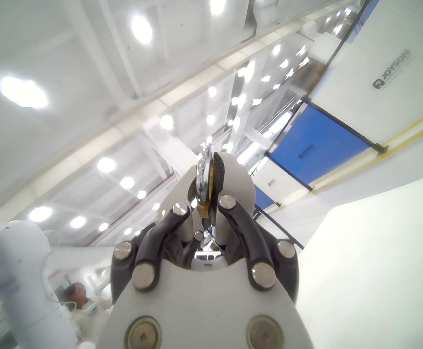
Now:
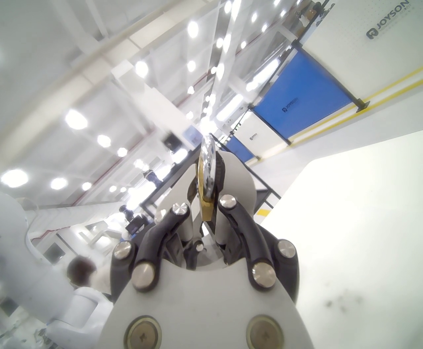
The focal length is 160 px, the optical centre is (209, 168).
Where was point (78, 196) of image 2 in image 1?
[93, 237]
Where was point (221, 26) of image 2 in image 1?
[237, 88]
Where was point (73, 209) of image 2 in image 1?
[86, 250]
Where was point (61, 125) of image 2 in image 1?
[92, 168]
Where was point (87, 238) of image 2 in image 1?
[94, 284]
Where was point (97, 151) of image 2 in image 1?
[119, 193]
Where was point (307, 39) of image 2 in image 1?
[316, 93]
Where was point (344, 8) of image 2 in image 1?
[347, 64]
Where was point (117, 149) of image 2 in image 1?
[137, 192]
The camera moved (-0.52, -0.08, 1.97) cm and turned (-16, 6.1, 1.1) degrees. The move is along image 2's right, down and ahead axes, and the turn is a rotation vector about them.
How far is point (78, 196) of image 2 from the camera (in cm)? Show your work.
Match in image 1: (93, 237)
Lens distortion: too large to triangulate
Depth ≈ 546.3 cm
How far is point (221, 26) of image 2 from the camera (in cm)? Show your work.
Match in image 1: (237, 88)
Lens distortion: too large to triangulate
Depth ≈ 459.2 cm
